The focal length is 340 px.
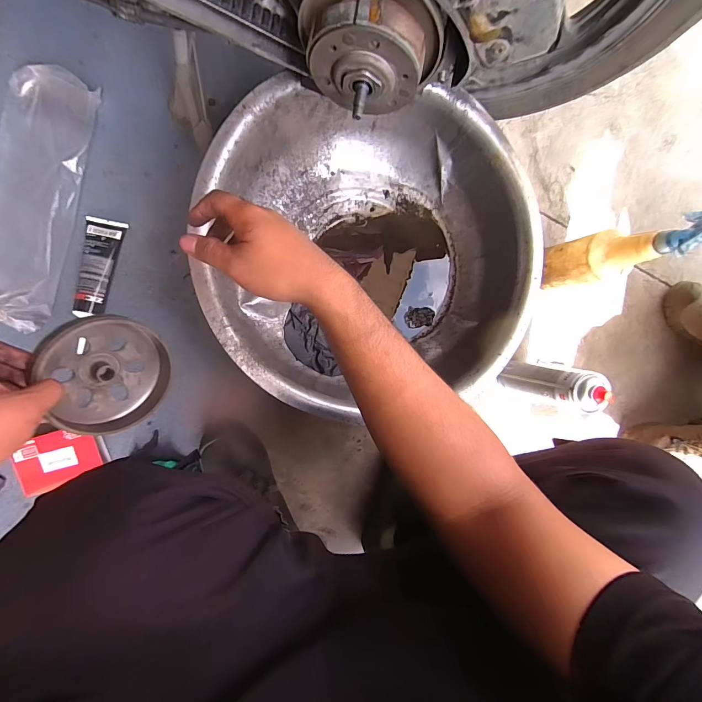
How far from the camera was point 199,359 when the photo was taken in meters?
0.609

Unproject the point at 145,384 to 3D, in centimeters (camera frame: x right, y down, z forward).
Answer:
(-26.5, 4.3, 44.2)

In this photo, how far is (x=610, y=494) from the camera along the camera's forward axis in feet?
0.977

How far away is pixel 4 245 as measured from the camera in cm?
53.0

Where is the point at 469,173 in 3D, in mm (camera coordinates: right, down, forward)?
(197, -295, 570)

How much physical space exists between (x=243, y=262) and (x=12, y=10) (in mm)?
662

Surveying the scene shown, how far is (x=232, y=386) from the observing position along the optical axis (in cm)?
61.8

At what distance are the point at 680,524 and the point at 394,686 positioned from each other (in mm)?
250

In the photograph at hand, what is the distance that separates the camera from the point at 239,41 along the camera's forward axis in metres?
0.380

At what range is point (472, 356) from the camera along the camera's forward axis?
57.4 cm

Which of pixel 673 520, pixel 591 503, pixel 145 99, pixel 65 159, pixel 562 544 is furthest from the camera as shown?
pixel 145 99

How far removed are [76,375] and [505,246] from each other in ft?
2.055

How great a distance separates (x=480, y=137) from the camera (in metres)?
0.514

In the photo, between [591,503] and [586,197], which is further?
[586,197]

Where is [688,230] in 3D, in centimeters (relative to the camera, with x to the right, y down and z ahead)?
(42.6, -15.2, 43.3)

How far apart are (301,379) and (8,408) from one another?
0.326m

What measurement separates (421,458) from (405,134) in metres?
0.531

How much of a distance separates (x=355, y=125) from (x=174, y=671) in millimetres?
664

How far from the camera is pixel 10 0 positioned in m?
0.517

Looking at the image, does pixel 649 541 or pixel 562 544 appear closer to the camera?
pixel 562 544

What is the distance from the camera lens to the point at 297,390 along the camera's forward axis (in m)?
0.471

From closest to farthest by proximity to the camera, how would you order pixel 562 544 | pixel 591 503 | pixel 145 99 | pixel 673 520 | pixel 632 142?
pixel 562 544
pixel 673 520
pixel 591 503
pixel 145 99
pixel 632 142

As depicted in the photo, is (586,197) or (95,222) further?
(586,197)
